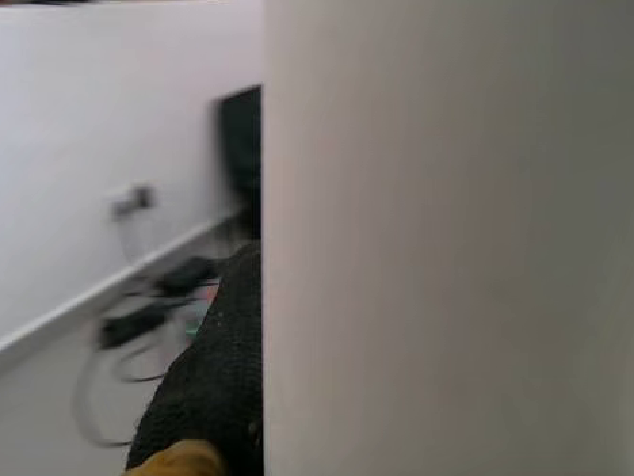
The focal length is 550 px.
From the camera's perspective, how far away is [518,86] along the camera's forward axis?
46mm

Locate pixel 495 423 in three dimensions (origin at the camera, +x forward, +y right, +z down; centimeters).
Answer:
(5.7, 1.9, 1.9)

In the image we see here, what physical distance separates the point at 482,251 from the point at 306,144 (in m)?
0.02

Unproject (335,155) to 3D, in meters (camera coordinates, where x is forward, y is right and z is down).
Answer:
(0.053, 0.002, -0.008)

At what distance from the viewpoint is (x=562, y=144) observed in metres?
0.05

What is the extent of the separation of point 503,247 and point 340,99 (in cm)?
2.0

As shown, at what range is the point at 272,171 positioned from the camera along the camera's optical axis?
6.1 cm

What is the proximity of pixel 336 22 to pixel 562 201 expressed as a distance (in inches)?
1.03

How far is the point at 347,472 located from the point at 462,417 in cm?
1.5

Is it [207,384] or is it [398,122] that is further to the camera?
[207,384]

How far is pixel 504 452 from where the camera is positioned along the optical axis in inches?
2.27

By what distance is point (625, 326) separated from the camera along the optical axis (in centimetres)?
5.2

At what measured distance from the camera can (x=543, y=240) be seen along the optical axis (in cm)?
4.9

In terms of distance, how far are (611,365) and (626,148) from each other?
22 mm

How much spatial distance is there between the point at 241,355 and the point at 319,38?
0.04m

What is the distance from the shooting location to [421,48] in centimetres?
4.7

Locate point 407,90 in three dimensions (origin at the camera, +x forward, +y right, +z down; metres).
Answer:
(0.048, 0.008, -0.013)

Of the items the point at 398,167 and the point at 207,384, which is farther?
the point at 207,384

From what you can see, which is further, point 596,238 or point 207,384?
point 207,384

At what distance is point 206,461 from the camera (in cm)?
6.8

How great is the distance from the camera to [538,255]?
1.96 inches
